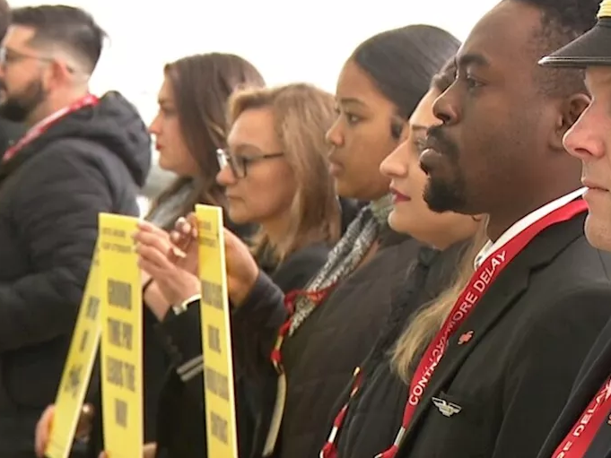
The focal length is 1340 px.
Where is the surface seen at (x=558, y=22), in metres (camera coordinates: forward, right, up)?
(1.63, 0.31, 0.25)

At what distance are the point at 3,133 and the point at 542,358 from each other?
251 cm

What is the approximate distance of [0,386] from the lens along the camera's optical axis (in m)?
3.31

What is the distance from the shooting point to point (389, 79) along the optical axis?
7.21 ft

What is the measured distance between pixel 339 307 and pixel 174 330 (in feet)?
1.44

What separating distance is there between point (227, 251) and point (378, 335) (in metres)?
0.39

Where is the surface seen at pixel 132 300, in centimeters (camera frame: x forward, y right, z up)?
(260, -33, -14)

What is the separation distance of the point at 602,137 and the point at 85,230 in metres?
2.16

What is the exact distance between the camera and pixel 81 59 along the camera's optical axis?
12.0 ft

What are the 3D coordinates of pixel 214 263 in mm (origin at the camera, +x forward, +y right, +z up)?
(2191, -147, -57)

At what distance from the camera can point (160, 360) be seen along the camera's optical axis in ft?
9.58

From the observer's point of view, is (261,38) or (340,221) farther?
(261,38)

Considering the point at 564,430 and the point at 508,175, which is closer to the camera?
the point at 564,430

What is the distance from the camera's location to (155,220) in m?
3.08

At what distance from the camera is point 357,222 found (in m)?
2.33

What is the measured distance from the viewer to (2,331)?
3229mm

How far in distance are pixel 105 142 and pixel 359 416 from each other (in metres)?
1.72

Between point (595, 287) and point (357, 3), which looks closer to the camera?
point (595, 287)

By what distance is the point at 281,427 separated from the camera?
2.29m

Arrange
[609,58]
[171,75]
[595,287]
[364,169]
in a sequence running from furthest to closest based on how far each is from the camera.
[171,75] > [364,169] > [595,287] > [609,58]

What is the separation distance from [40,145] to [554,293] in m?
2.10

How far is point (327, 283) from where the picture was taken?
2.29 metres

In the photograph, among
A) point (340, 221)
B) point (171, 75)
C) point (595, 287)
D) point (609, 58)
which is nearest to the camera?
point (609, 58)
